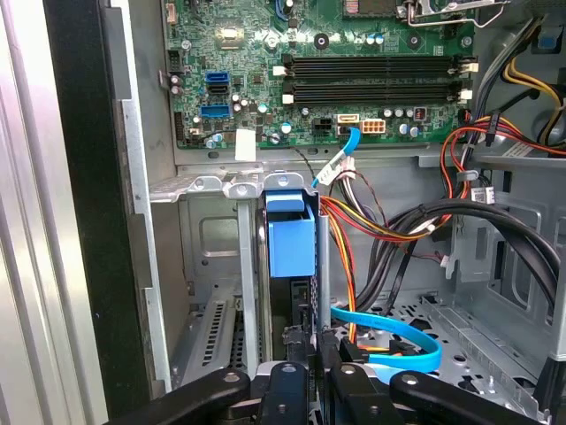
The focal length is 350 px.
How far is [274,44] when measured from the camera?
27.8 centimetres

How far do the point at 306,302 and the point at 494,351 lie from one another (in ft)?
0.579

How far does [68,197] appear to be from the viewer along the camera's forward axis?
308 mm

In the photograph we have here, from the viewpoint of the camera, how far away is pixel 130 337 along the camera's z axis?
147mm

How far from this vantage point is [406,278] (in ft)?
1.119

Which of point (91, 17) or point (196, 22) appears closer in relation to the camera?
point (91, 17)

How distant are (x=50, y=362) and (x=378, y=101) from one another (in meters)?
0.389

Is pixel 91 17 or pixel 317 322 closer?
pixel 91 17

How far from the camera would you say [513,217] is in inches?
8.93

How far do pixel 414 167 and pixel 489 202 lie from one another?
71 millimetres

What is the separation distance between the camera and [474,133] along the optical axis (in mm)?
288

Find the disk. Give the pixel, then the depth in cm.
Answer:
(289, 239), 16.1 cm

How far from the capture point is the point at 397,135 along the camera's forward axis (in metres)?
0.298

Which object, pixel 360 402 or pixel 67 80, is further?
pixel 67 80

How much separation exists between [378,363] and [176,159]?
0.731 ft

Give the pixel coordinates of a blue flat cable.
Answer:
[428, 359]

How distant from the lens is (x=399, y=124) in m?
0.294

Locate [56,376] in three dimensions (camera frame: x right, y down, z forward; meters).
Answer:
(-0.223, 0.157, 0.340)

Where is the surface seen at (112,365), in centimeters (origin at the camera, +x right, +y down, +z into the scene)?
(-7.3, 6.4, 14.9)
